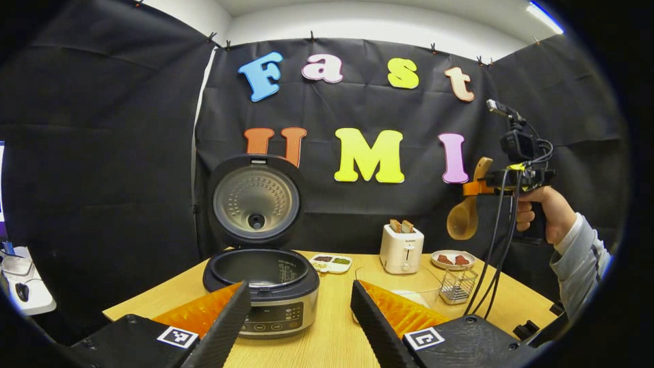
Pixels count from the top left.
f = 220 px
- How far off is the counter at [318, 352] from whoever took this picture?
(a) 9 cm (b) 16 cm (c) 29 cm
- c
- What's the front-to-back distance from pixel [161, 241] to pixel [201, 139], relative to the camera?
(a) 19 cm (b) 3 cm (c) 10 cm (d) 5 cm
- a
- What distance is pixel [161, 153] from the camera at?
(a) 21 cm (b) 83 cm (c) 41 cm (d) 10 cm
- b
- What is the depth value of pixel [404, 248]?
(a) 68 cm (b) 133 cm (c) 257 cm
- a
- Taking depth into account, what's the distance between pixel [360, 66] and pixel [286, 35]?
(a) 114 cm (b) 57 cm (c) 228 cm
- b
